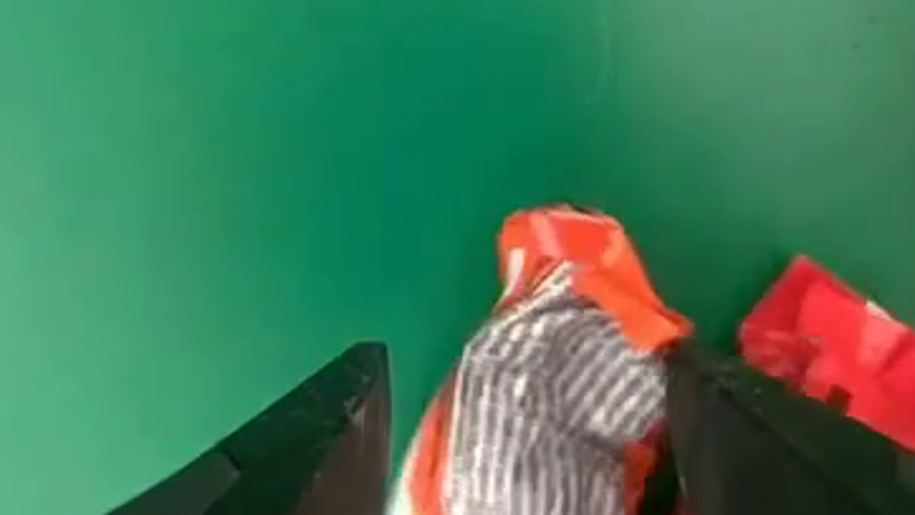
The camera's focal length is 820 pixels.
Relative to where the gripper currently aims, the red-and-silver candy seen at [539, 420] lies 0.1 cm to the right and 0.6 cm down.
